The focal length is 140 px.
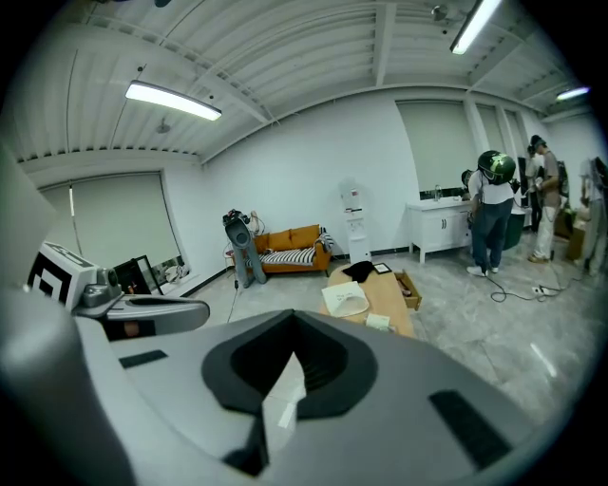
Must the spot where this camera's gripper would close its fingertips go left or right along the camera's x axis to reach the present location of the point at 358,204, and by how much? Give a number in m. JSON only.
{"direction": "right", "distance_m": 0.858}

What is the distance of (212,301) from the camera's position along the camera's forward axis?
6.776 ft

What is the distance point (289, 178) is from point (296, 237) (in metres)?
1.02

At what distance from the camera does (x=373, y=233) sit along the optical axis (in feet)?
7.05

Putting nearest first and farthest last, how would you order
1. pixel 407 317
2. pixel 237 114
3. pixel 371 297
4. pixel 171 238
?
pixel 407 317
pixel 371 297
pixel 237 114
pixel 171 238

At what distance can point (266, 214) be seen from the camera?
2.66 m

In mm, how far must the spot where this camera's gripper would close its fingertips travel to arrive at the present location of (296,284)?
2028

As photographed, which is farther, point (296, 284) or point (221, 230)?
point (221, 230)

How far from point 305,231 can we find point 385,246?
4.439 feet

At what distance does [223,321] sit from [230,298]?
1.726 feet

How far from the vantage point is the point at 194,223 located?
260.9cm

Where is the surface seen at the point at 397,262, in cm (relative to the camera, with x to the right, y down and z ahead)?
(145.0, 28.8, 184.3)

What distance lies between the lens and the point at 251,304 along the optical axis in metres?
1.81

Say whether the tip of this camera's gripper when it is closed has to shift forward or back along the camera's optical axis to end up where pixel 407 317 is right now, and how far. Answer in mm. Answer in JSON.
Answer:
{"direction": "forward", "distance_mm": 445}

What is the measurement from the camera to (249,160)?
2475 mm

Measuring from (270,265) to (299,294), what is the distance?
2.360ft

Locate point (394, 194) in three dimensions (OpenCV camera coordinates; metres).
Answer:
(1.467, -0.739, 1.882)

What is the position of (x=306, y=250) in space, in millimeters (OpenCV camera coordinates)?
(130, 115, 2229)

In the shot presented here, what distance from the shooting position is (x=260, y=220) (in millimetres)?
2745

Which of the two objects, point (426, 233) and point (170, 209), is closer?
point (426, 233)

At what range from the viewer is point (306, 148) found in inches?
83.10

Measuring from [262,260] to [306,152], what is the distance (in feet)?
6.31

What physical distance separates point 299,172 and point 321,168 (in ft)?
1.21

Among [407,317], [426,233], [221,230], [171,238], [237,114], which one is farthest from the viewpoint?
[221,230]

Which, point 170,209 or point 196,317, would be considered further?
point 170,209

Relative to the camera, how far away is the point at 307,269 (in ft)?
6.59

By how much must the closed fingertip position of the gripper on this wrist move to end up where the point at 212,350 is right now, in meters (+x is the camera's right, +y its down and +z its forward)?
(-0.033, -0.002, -0.054)
